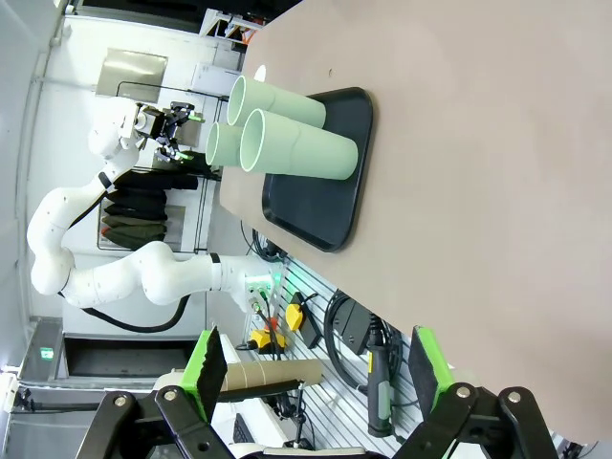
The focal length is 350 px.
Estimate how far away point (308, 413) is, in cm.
84.6
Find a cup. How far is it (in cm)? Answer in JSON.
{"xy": [279, 143], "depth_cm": 43.2}
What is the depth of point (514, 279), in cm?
29.0
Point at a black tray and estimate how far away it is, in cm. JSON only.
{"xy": [316, 209], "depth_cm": 60.5}
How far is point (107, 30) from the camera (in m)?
3.079
